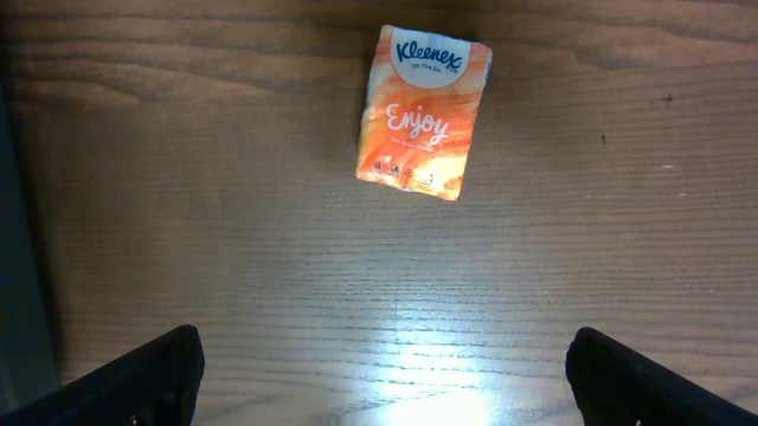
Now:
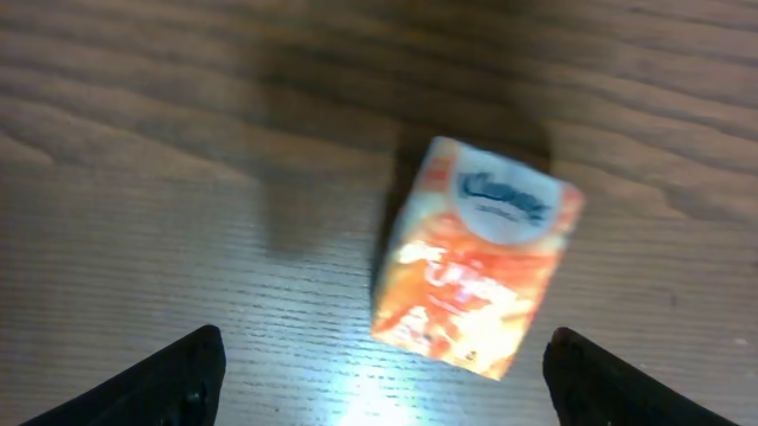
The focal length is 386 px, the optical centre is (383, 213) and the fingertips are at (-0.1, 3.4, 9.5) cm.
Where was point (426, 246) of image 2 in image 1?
[385, 104]
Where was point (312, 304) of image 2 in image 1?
[321, 178]
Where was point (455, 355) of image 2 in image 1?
[418, 179]
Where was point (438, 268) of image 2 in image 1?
[395, 118]
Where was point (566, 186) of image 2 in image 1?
[475, 44]
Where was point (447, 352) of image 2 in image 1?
[411, 178]
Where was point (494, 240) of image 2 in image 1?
[427, 87]
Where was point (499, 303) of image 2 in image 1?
[441, 133]
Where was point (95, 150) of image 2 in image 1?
[164, 89]
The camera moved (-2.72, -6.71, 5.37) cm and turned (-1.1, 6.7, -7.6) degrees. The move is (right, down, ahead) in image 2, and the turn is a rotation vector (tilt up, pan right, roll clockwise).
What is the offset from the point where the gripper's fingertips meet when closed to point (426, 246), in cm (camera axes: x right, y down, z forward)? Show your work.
Match in image 1: (385, 104)
Lens distortion: small
With the camera's turn undone = (385, 104) rotated by (1.1, -6.7, 7.6) degrees = (355, 94)
Shift in y = 94 - 246 = -152 px
Pixels from centre = 94 - 213 = -119 px
Depth = (focal length * move down - pixels from centre * move ahead) / shift = (386 * (-6.71) - (-119) * 5.37) / (-152) = (-2590.06 - (-639.03)) / (-152) = -1951.03 / (-152) = 12.8 cm
Right of the camera = (x - centre x) * depth / focal length = (426 - 383) * 12.8 / 386 = 1.4 cm
Down from the camera = (y - centre y) * depth / focal length = (246 - 213) * 12.8 / 386 = 1.1 cm
Offset = (right, down, depth) - fingertips = (1.4, 1.1, 12.8) - (-0.1, 3.4, 9.5) = (1.5, -2.3, 3.3) cm
Between the fingers? no
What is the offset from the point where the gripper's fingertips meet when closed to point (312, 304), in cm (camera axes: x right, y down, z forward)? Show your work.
Match in image 1: (321, 178)
Lens distortion: small
With the camera's turn undone = (321, 178) rotated by (1.1, -6.7, 7.6) degrees = (279, 158)
Shift in y = 158 - 304 = -146 px
Pixels from centre = 158 - 213 = -55 px
Depth = (focal length * move down - pixels from centre * move ahead) / shift = (386 * (-6.71) - (-55) * 5.37) / (-146) = (-2590.06 - (-295.35)) / (-146) = -2294.71 / (-146) = 15.7 cm
Right of the camera = (x - centre x) * depth / focal length = (312 - 383) * 15.7 / 386 = -2.9 cm
Down from the camera = (y - centre y) * depth / focal length = (304 - 213) * 15.7 / 386 = 3.7 cm
Offset = (right, down, depth) - fingertips = (-2.9, 3.7, 15.7) - (-0.1, 3.4, 9.5) = (-2.8, 0.3, 6.2) cm
Between the fingers? no
